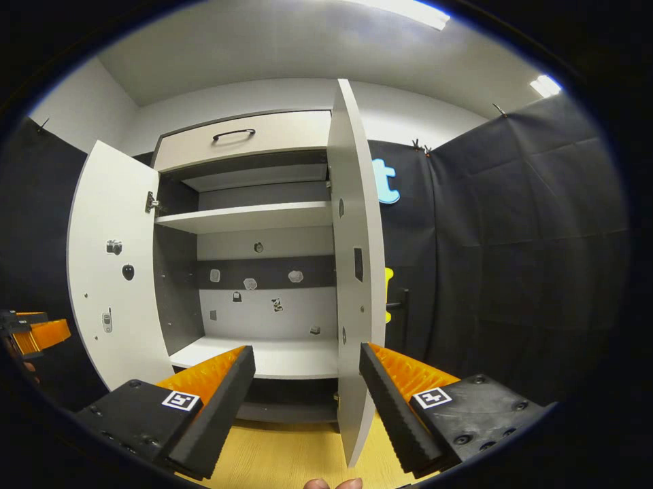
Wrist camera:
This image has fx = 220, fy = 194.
Which one's nearer, the point at [160, 119] or the point at [128, 248]?
point at [128, 248]
I need the actual distance from the point at [128, 248] to the point at [415, 112], not the on-screen one. Give it in inches. No need to be exact. Just the number.
75
Estimate depth: the point at [260, 353]. Give it in inches. No need to be exact. Just the number.
22
distance the point at [160, 119] and the point at [343, 138]
Give it in inches. No need to be exact. Just the number.
73
Which one is more in the foreground, the point at [343, 138] or the point at [204, 175]?
point at [343, 138]
Which lies at a shorter distance from the camera: the point at [420, 318] or the point at [415, 112]?
point at [420, 318]
Estimate the distance that separates the point at [260, 353] and the point at [420, 318]. Give it in inches. No need to be exact. Just the number.
33
